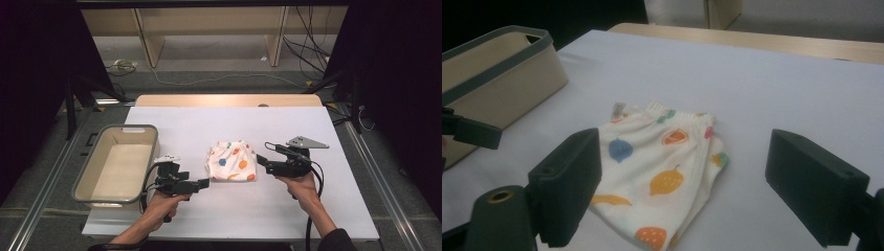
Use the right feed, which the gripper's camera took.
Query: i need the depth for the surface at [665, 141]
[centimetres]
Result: 25.6
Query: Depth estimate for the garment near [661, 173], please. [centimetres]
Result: 23.0
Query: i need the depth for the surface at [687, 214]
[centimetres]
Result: 19.1
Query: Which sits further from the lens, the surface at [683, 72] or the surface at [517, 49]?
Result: surface at [517, 49]
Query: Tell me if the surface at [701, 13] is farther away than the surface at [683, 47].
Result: Yes
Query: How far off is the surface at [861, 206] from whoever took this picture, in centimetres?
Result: 6.0
